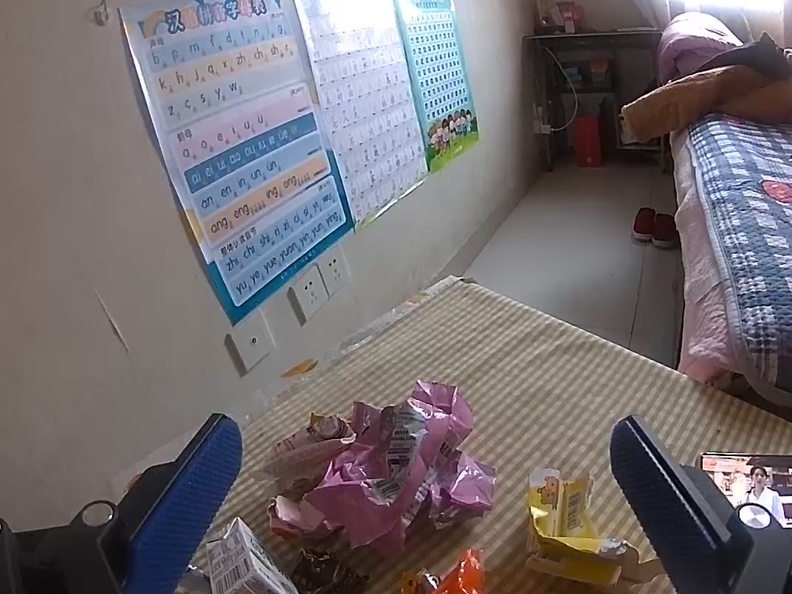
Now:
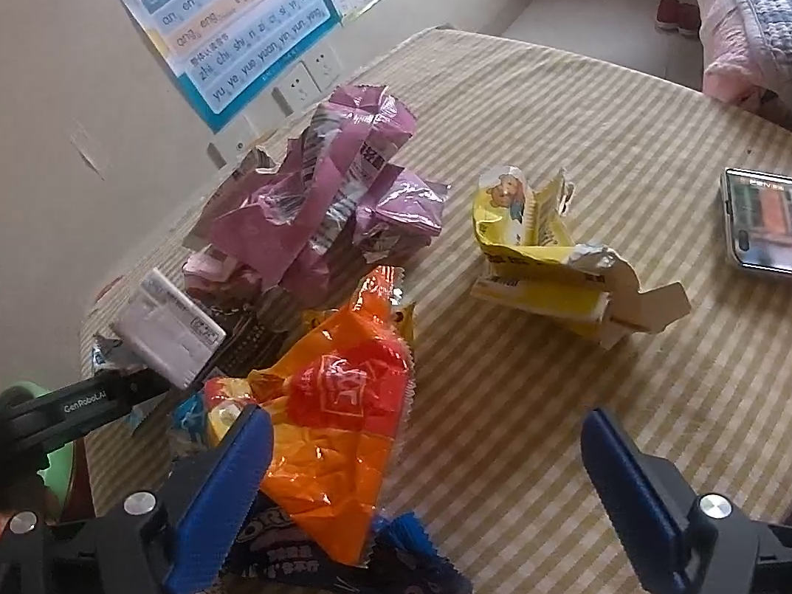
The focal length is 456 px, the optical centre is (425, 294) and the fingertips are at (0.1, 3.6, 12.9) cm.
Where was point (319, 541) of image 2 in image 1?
out of view
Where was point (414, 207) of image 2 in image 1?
[474, 490]
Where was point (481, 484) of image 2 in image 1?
out of view
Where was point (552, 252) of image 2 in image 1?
[586, 543]
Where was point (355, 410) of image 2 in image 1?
out of view
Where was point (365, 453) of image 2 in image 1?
out of view
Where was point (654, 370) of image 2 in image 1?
out of view
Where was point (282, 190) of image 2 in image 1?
[365, 463]
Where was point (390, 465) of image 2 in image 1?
out of view
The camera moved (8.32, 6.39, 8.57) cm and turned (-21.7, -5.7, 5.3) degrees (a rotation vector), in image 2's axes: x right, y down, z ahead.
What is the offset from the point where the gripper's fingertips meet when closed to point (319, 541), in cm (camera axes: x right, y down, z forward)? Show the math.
Match in image 1: out of view, so can't triangulate
Depth by eye ≈ 12.5 cm
Right of the camera ≈ -3.3 cm
Down from the camera ≈ 7.8 cm
Offset = (right, down, depth) - fingertips = (-3.3, 7.8, 12.5) - (0.1, 3.6, 12.9) = (-3.4, 4.2, -0.4) cm
Between the fingers? no
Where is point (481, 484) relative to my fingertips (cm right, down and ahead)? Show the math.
Match in image 1: out of view, so can't triangulate
Depth by eye ≈ 18.0 cm
Right of the camera ≈ 2.4 cm
Down from the camera ≈ 8.0 cm
Offset = (right, down, depth) - fingertips = (2.4, 8.0, 18.0) - (0.1, 3.6, 12.9) = (2.3, 4.4, 5.1) cm
Between the fingers? no
